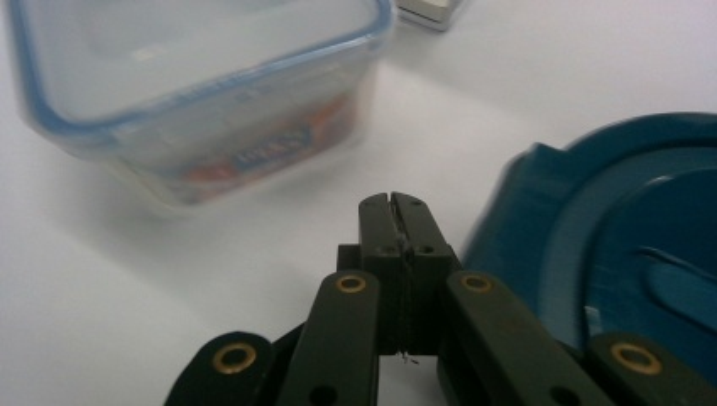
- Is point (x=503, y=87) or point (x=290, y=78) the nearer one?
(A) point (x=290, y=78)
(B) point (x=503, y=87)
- (A) point (x=290, y=78)
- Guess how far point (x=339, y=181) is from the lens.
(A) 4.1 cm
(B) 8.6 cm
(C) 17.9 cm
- (C) 17.9 cm
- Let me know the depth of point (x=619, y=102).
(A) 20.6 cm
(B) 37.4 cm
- (A) 20.6 cm
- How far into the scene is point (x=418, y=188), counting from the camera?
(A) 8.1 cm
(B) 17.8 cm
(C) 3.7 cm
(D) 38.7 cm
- (B) 17.8 cm
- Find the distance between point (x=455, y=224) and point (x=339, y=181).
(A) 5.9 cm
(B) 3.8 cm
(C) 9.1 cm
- (A) 5.9 cm
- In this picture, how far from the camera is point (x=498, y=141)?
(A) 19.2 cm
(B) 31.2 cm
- (A) 19.2 cm
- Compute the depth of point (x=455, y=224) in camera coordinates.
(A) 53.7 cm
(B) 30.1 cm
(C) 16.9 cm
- (C) 16.9 cm
